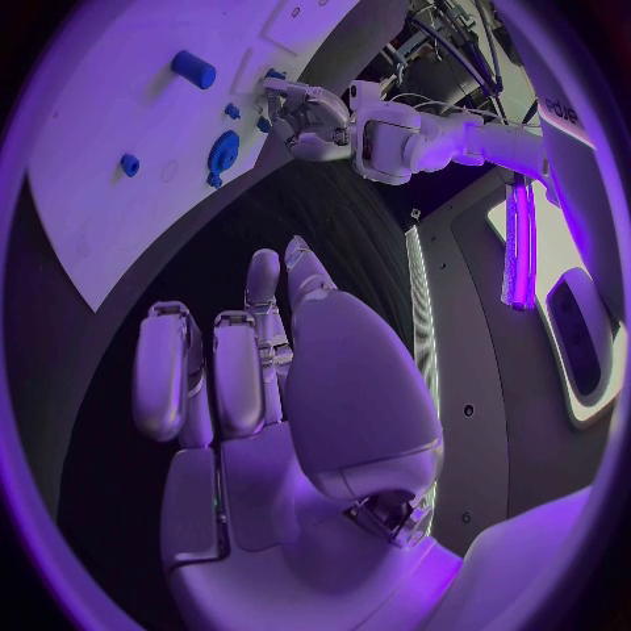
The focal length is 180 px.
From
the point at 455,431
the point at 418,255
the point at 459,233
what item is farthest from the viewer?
the point at 418,255

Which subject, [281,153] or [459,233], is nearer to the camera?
[281,153]

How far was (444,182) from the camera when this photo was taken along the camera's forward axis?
2100mm

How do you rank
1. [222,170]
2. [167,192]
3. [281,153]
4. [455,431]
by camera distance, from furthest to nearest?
1. [455,431]
2. [281,153]
3. [222,170]
4. [167,192]

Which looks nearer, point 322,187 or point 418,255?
point 322,187

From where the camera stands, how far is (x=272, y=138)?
0.34 m

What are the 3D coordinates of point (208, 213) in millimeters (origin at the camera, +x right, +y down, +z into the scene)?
(-223, -180, 323)

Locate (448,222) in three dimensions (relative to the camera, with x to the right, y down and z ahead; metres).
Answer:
(2.068, -1.129, 2.046)

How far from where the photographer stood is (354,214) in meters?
1.49

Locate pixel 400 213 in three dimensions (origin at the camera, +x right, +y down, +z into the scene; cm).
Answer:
(165.2, -152.9, 283.4)

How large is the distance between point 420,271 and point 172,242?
8.649ft

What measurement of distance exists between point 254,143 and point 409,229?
342.8cm

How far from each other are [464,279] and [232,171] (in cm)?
219.2

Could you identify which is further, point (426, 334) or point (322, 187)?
point (426, 334)

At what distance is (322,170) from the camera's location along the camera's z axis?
1.37 meters

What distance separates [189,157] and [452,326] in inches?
78.56

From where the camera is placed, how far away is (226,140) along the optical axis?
0.604 ft

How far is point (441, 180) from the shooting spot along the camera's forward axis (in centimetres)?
212.5

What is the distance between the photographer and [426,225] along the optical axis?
8.208 ft

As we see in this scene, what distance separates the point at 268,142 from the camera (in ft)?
1.11

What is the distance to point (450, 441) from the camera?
3.154ft

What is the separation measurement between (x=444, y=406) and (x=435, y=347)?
1.653 ft

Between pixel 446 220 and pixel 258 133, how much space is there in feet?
9.91
